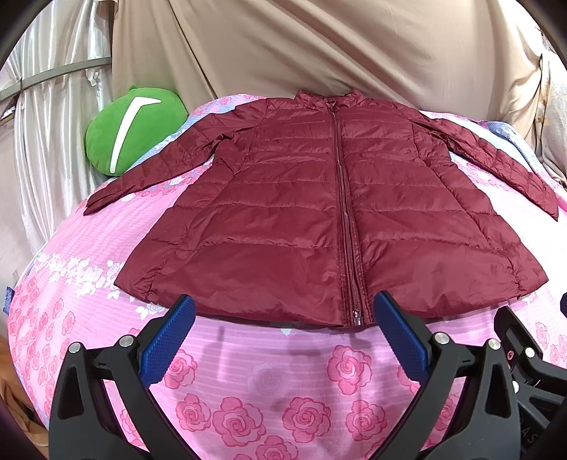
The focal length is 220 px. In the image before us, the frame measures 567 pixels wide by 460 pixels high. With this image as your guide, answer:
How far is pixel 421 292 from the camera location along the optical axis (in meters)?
0.150

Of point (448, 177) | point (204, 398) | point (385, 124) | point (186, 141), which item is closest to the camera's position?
point (204, 398)

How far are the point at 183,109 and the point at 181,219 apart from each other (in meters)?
0.565

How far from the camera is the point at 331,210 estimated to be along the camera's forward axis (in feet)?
0.850

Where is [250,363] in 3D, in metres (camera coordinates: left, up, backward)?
(0.027, -0.112, -0.160)

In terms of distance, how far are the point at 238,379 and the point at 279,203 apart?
0.678 feet

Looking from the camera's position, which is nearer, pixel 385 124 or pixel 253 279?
pixel 253 279

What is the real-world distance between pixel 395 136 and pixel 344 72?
1.066ft

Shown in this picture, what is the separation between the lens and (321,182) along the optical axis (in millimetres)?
305

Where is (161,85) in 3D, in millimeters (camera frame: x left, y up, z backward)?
(444, 538, -579)

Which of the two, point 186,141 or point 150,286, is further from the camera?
point 186,141

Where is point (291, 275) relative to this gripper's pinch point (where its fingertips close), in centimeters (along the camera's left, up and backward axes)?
(-0.9, -0.4, -6.0)

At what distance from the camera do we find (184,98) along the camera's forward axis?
612 mm

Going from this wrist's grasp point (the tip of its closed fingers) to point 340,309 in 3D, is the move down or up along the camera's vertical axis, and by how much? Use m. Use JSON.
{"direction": "down", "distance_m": 0.026}

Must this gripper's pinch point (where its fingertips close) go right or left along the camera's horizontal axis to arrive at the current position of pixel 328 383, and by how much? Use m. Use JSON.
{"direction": "right", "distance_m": 0.037}

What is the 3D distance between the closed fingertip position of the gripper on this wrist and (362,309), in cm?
7.5

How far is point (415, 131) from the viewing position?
398 millimetres

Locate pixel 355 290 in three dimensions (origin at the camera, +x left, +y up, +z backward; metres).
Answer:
(-0.062, -0.049, -0.172)

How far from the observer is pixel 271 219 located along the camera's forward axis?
0.254m

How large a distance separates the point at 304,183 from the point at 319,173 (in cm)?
3.6

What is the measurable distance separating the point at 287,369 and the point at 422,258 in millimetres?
156

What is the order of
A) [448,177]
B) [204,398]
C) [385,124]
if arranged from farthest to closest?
[385,124], [448,177], [204,398]

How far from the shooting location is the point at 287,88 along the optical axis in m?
0.599

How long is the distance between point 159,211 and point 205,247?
0.166 m

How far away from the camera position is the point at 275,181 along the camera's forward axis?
1.038 ft

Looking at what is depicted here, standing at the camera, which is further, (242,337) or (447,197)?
(447,197)

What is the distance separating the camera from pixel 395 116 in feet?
1.450
